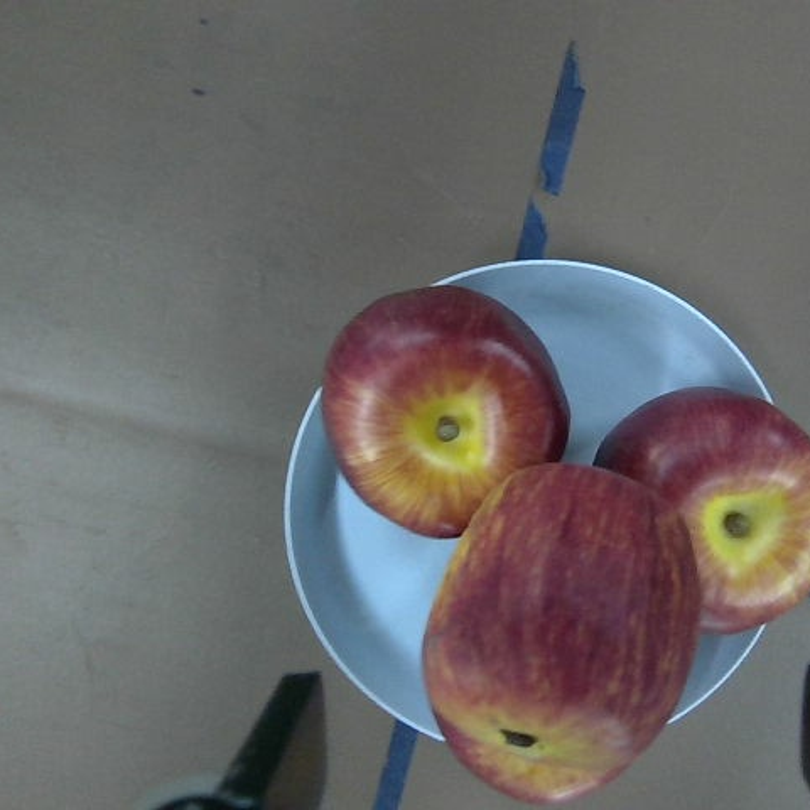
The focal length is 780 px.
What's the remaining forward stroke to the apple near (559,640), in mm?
12mm
